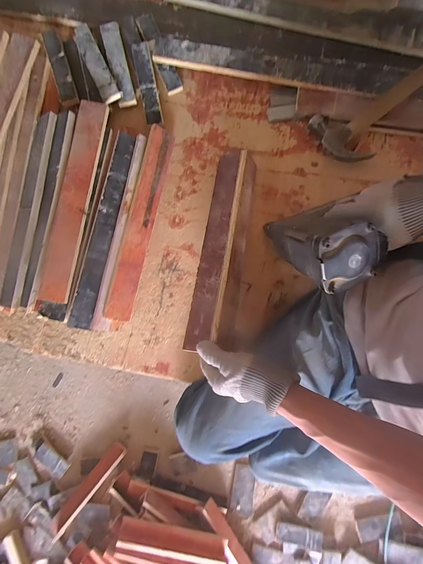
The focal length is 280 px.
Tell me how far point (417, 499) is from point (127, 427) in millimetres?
1095

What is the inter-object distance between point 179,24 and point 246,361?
0.680 m

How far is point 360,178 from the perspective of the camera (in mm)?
559

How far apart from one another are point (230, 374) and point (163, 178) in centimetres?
39.2

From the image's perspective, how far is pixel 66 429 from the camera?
3.700ft

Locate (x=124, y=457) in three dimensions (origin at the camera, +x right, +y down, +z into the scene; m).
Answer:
(-0.343, 0.694, 1.107)

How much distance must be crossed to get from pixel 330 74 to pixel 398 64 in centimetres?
15.1

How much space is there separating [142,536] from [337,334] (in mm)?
1046

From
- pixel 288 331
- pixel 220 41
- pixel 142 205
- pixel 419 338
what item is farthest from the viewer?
pixel 220 41

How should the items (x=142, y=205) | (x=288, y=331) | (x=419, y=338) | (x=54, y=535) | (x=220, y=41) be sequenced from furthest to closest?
1. (x=54, y=535)
2. (x=220, y=41)
3. (x=142, y=205)
4. (x=288, y=331)
5. (x=419, y=338)

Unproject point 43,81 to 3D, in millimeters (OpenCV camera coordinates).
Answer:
(-331, -397, 553)

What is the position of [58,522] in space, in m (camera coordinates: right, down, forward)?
(-0.575, 0.906, 1.053)

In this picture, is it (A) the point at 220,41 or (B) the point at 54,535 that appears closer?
(A) the point at 220,41

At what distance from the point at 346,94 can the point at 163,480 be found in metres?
1.326

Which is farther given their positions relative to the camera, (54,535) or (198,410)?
(54,535)

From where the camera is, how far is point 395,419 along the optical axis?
1.221 ft

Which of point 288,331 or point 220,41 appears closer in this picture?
point 288,331

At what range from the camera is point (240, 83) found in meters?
0.578

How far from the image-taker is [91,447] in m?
1.122

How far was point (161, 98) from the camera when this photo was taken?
0.568 meters

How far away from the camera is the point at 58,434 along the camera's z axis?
111.8cm

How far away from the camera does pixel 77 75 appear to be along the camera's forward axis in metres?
0.549

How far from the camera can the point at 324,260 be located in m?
0.319
